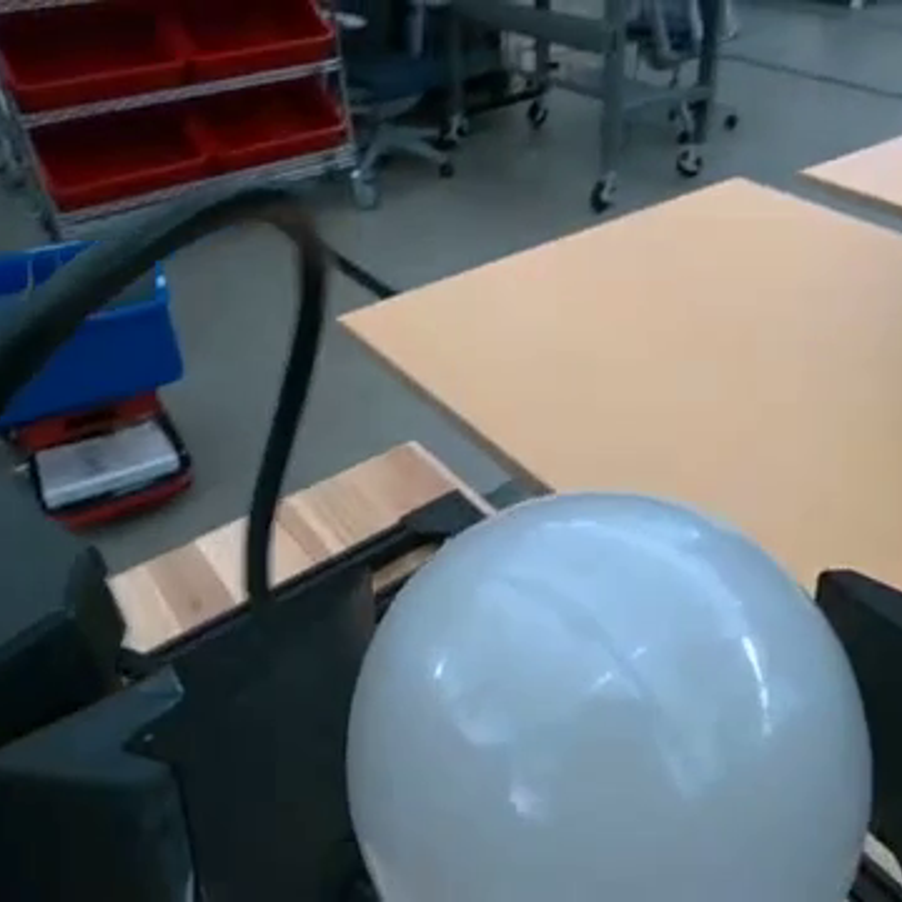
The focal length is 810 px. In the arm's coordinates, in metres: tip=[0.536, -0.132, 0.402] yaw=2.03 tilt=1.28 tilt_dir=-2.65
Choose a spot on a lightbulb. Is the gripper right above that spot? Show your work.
Lightbulb: pixel (607, 690)
Where the gripper would land: below the image
Gap right in the image ≈ 0.000 m
Gap up in the image ≈ -0.025 m, ignoring height (the point only appears above the landing spot because of the viewpoint)
Image right, in the arm's axes = (cos(yaw), sin(yaw)) = (cos(2.03), sin(2.03)) = (-0.443, 0.896)
Image up, in the arm's axes = (-sin(yaw), cos(yaw)) = (-0.896, -0.443)
Move = gap right · image right + gap up · image up = 0.000 · (-0.443, 0.896) + (-0.025) · (-0.896, -0.443) = (0.022, 0.011) m
Goal = tip + move = (0.536, -0.132) + (0.022, 0.011) = (0.558, -0.121) m
Distance to move = √(0.022² + 0.011²) = 0.025 m
Lined up (within 0.02 m)? 0.025 ≥ 0.02, so no
